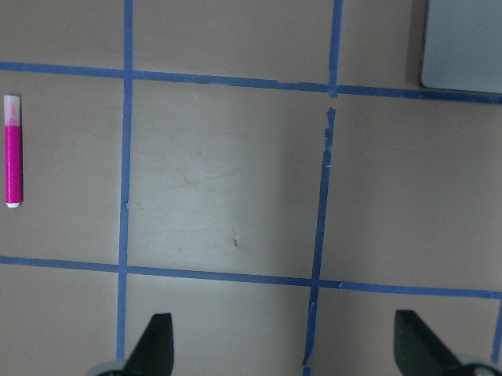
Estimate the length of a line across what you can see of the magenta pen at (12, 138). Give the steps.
Actual size ≈ 13.2 cm
Edges: (11, 95), (14, 206)
Apparent size = sqrt((14 - 11)^2 + (206 - 95)^2) = 111 px
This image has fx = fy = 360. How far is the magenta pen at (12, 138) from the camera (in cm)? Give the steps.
Distance from the camera = focal length * actual size / apparent size = 360 * 13.2 / 111 = 42.8 cm
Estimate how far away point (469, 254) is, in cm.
45.2
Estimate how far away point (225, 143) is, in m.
0.436
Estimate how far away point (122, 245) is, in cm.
45.3
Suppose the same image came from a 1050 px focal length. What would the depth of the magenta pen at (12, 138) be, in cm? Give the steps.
Distance from the camera = focal length * actual size / apparent size = 1050 * 13.2 / 111 = 124.9 cm
